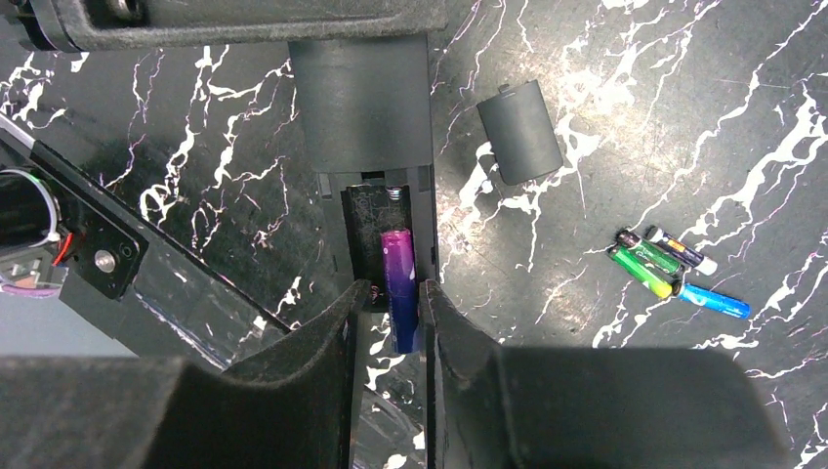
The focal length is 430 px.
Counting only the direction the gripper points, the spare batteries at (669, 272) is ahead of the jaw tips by 67 mm.
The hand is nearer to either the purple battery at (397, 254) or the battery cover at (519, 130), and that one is the purple battery.
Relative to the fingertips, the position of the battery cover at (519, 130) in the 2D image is higher.
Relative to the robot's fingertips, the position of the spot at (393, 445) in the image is lower.
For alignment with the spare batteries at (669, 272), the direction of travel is right.
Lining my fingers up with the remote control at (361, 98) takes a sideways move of 7 mm left.
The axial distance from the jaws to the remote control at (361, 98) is 22 mm.
